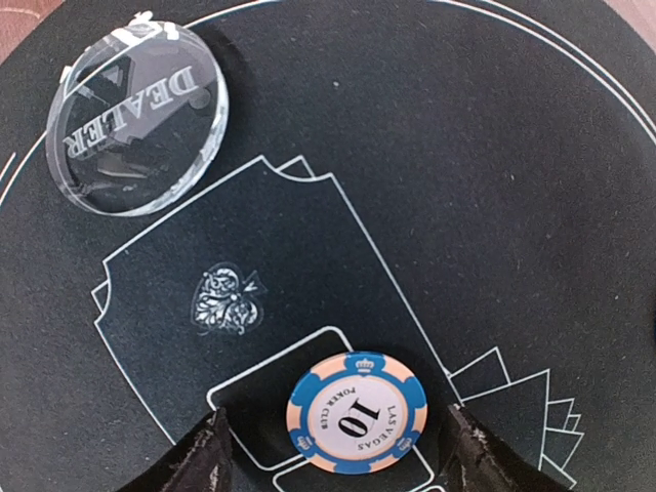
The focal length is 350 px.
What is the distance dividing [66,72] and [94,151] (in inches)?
1.68

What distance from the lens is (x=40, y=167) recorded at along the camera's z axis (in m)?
0.088

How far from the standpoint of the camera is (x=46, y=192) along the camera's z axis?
0.291ft

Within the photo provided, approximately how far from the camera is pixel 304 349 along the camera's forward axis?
9.4 centimetres

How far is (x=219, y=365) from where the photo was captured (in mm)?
92

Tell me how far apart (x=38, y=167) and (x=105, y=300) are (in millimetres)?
54

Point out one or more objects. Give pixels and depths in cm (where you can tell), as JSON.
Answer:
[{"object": "clear DEALER button", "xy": [136, 117]}, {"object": "black mat", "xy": [492, 185], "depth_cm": 9.7}]

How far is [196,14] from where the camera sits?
0.300ft

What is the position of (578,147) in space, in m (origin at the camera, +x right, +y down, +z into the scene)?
(0.087, -0.034, 0.099)

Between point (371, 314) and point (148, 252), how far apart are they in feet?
0.218

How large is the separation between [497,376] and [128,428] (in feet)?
0.402

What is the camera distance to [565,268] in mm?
99

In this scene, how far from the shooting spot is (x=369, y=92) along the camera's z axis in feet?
0.310

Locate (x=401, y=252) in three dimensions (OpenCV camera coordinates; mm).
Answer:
(19, 3, 95)

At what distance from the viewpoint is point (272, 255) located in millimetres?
93
